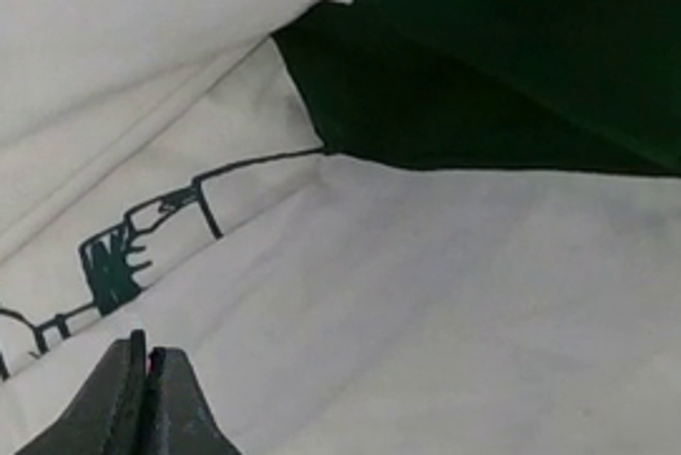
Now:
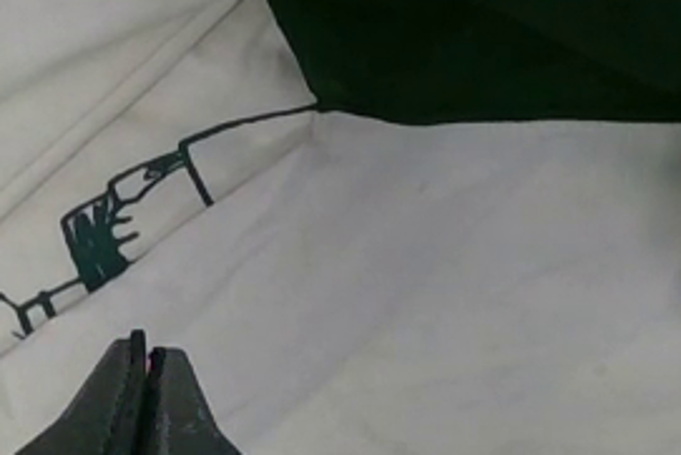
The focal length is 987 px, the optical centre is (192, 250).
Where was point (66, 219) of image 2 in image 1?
[84, 246]
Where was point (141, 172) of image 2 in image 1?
[156, 205]
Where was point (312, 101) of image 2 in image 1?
[319, 145]
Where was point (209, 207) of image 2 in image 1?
[219, 240]
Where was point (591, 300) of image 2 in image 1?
[579, 343]
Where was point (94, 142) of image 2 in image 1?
[113, 175]
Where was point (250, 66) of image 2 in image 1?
[260, 111]
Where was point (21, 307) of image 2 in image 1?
[38, 328]
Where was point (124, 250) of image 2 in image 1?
[137, 277]
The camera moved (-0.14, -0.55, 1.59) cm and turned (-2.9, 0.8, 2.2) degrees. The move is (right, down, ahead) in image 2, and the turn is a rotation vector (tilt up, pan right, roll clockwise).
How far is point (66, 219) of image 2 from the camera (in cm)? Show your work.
Same point in image 1: (84, 246)
Lens distortion: small
Without the rotation = (84, 246) rotated by (2.9, -0.8, -2.2) degrees = (69, 200)
Disparity in y = 200 - 219 = -19 px
Pixels from centre = 200 - 250 = -50 px
Depth = (focal length * move down - pixels from centre * move ahead) / disparity = (987 * (-0.55) - (-50) * 1.59) / (-19) = (-542.85 - (-79.5)) / (-19) = -463.35 / (-19) = 24.4 cm
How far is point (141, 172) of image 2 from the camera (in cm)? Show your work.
Same point in image 1: (156, 205)
Lens distortion: small
Without the rotation = (156, 205) rotated by (2.9, -0.8, -2.2) degrees = (139, 156)
Disparity in y = 156 - 172 = -16 px
Pixels from centre = 156 - 250 = -94 px
Depth = (focal length * move down - pixels from centre * move ahead) / disparity = (987 * (-0.55) - (-94) * 1.59) / (-16) = (-542.85 - (-149.46)) / (-16) = -393.39 / (-16) = 24.6 cm
